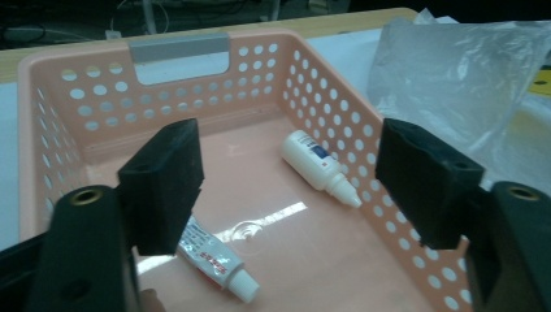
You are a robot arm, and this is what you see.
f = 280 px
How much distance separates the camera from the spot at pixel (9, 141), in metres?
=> about 0.234 metres
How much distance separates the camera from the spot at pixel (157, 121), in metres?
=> about 0.259 metres
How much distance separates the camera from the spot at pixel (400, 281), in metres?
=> about 0.211 metres
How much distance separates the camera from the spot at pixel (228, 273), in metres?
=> about 0.177 metres
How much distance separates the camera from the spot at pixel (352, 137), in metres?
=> about 0.228 metres
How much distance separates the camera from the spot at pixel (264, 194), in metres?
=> about 0.241 metres
